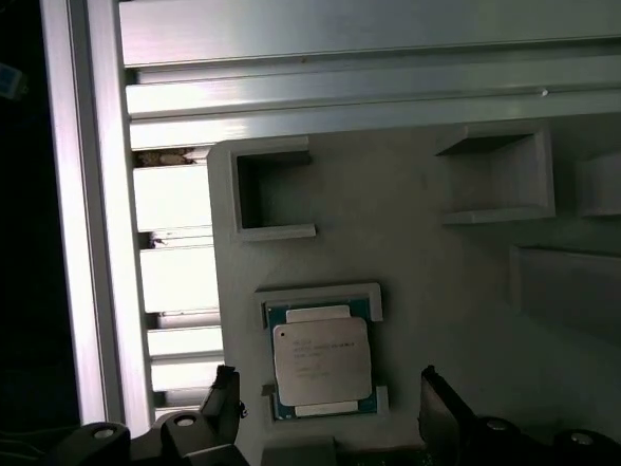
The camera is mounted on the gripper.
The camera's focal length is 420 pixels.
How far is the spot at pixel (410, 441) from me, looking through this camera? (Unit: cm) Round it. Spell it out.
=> twenty centimetres
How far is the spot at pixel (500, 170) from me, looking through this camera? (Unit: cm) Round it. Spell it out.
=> nineteen centimetres
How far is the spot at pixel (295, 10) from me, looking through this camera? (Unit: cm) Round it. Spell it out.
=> twenty centimetres
